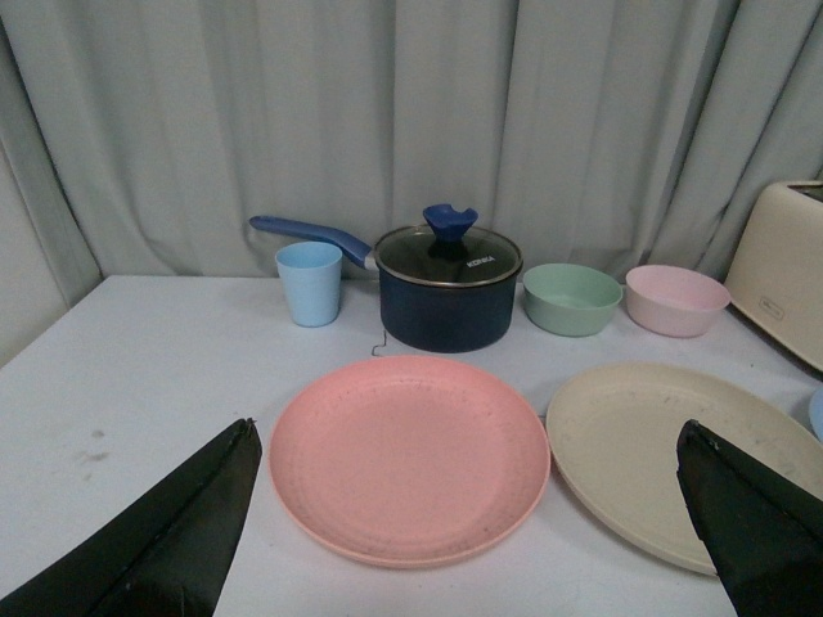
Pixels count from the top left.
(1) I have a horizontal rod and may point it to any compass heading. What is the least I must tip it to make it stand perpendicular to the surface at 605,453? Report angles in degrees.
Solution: About 88°
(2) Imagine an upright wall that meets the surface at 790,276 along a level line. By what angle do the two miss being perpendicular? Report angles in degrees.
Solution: About 87°
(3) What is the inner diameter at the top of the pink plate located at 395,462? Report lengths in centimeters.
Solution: About 22.1 cm
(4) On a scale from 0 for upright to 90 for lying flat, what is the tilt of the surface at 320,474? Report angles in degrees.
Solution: About 87°
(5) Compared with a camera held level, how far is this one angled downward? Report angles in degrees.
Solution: About 30°
